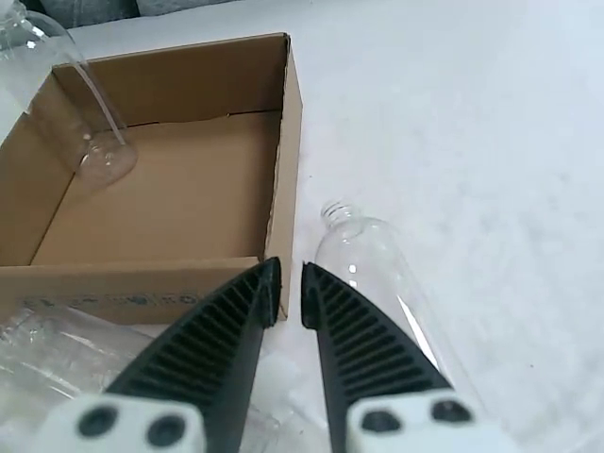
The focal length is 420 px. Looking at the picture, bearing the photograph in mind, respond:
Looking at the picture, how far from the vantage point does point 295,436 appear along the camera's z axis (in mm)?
188

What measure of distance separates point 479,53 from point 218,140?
0.227 meters

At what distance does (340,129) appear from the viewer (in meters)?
0.317

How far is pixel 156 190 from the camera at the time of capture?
11.26 inches

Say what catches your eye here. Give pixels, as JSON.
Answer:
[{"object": "uncapped clear bottle", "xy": [387, 274]}]

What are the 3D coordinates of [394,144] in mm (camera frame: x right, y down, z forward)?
(59, -58, 299)

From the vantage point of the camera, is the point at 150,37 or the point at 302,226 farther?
the point at 150,37

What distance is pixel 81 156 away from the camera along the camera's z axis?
11.30 inches

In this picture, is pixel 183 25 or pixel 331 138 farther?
pixel 183 25

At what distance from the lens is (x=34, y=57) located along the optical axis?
22.5cm

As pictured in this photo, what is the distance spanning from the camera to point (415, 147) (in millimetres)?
295

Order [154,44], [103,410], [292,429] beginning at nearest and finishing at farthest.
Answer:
[103,410]
[292,429]
[154,44]

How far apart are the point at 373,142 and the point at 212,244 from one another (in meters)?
0.135

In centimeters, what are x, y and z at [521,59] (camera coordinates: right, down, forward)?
(16.8, -13.3, 34.1)

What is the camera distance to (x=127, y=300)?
0.205 m

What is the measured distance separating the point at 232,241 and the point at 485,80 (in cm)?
23.2

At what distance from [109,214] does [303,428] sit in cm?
18.4

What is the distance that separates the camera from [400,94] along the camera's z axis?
33.4 cm
